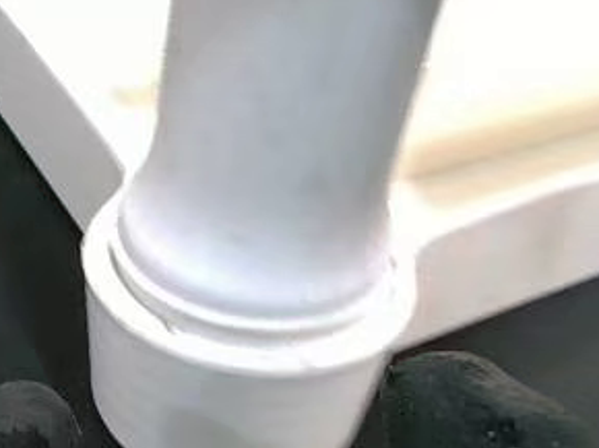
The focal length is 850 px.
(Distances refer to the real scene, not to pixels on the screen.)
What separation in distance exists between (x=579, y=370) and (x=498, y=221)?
0.047m

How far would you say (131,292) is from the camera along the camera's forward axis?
0.135 m

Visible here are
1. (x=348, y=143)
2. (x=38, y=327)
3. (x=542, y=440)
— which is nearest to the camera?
(x=542, y=440)

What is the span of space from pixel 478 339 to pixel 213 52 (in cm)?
11.4

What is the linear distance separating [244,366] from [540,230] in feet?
0.287

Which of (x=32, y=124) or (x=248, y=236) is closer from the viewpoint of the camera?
(x=248, y=236)

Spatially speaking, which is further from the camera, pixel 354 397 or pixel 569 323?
pixel 569 323

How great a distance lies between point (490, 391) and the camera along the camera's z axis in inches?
3.38

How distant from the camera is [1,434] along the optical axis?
0.077m

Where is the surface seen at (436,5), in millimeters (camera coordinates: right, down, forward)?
(17, -28, 114)

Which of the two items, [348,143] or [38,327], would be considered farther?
[38,327]

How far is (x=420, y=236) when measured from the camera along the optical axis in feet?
0.548

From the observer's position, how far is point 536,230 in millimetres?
190

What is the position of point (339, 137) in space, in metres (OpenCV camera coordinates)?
(0.005, -0.011, 0.117)

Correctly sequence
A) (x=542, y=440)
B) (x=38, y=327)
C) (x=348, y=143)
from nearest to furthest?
(x=542, y=440), (x=348, y=143), (x=38, y=327)

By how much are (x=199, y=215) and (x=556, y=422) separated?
0.064m

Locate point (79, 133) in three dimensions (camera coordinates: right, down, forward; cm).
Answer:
(-4.8, -2.0, 18.3)

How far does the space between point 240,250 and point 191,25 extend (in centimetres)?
3.4

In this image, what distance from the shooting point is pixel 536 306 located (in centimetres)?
21.3

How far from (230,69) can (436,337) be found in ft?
0.344

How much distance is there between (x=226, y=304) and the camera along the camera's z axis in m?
0.129

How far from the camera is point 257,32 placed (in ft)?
0.351

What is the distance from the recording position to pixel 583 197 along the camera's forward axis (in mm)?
193
